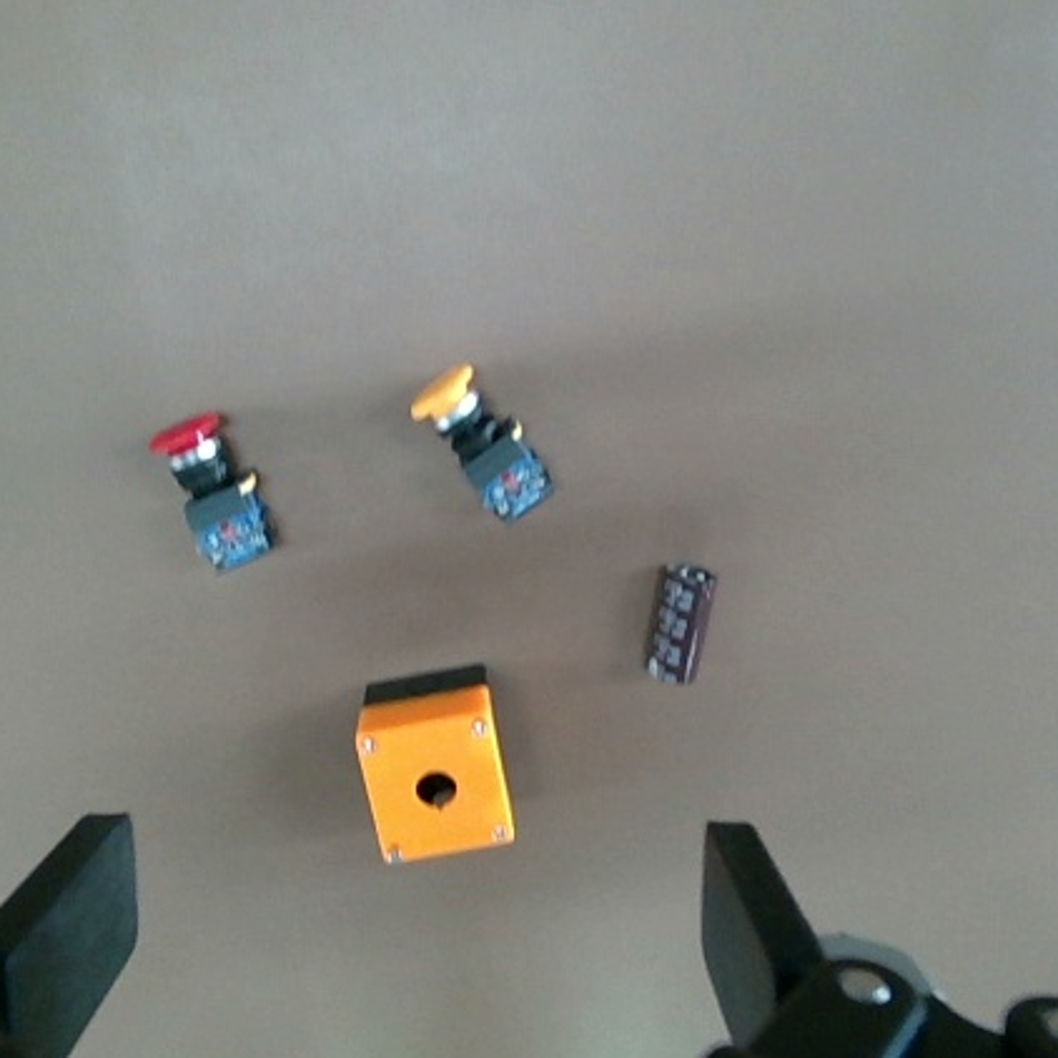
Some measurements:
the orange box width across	72 mm
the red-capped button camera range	496 mm
